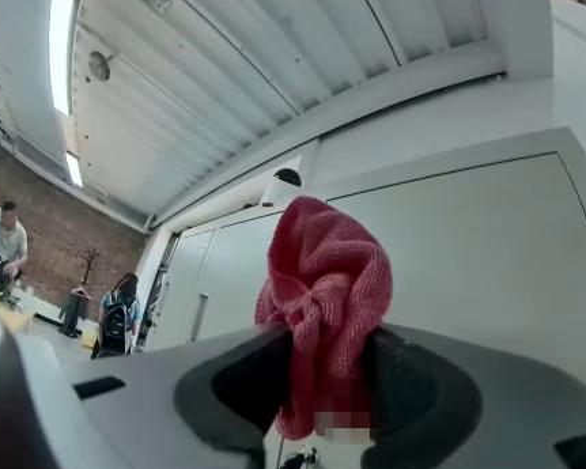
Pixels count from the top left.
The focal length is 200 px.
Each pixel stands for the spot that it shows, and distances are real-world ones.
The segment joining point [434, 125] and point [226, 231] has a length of 35.5 inches.
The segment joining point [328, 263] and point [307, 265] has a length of 0.5 inches.
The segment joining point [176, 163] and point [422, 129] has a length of 96.1 inches.
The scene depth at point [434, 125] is 26.8 inches.
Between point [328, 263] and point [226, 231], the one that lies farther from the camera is point [226, 231].
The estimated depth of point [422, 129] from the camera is 28.2 inches.
